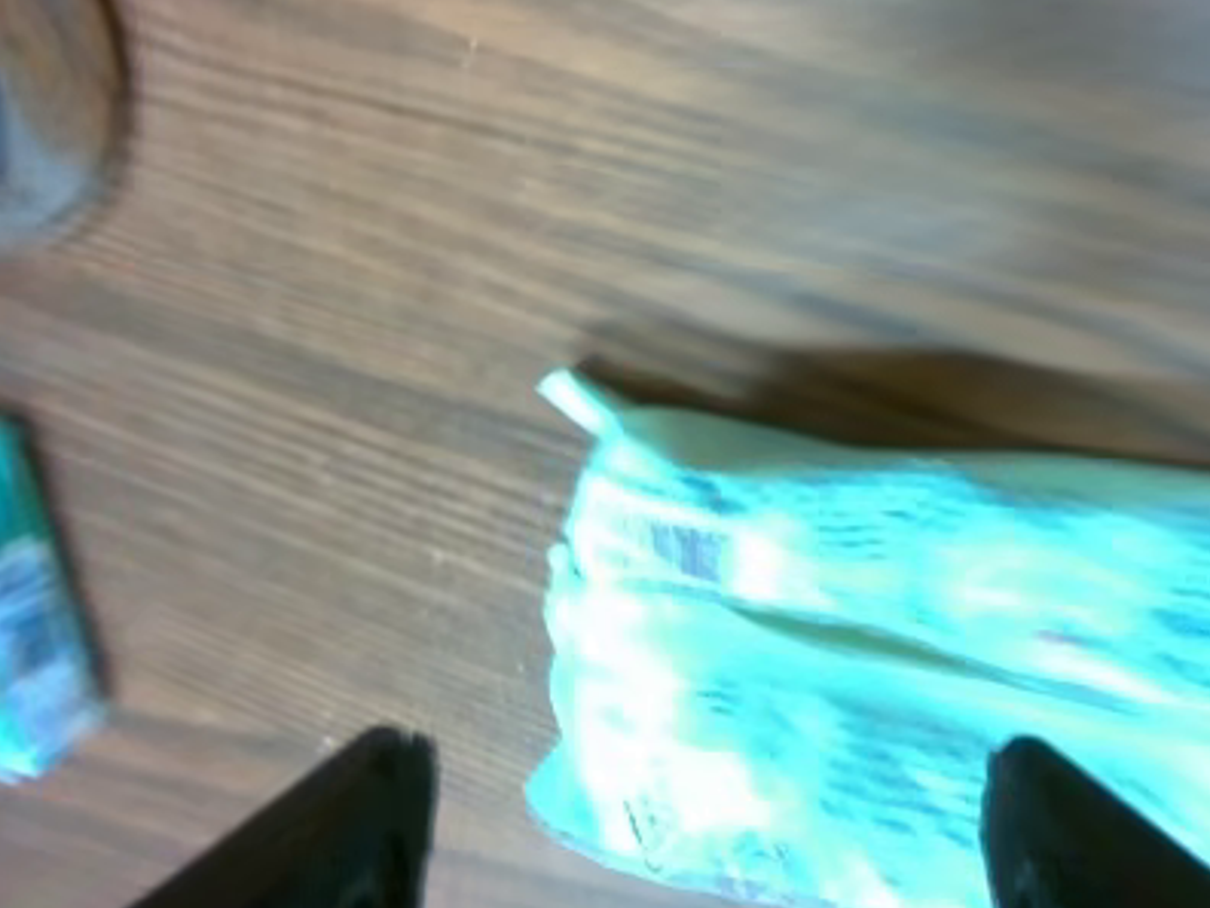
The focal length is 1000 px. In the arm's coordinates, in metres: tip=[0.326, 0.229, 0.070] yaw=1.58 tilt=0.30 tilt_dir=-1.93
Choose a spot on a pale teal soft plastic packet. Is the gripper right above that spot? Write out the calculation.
Pale teal soft plastic packet: at (838, 609)
Going straight down, the gripper lands at: (811, 557)
Error right in the image: about 0.005 m
Error up in the image: about -0.008 m
Image right, in the arm's axes = (cos(yaw), sin(yaw)) = (cos(1.58), sin(1.58)) = (-0.009, 1.000)
Image up, in the arm's axes = (-sin(yaw), cos(yaw)) = (-1.000, -0.009)
Move = error right * image right + error up * image up = 0.005 * (-0.009, 1.000) + (-0.008) * (-1.000, -0.009) = (0.008, 0.005) m
Goal = tip + move = (0.326, 0.229) + (0.008, 0.005) = (0.334, 0.234) m
Distance to move = sqrt(0.008^2 + 0.005^2) = 0.009 m
Lined up (within 0.02 m)? 0.009 < 0.02, so yes
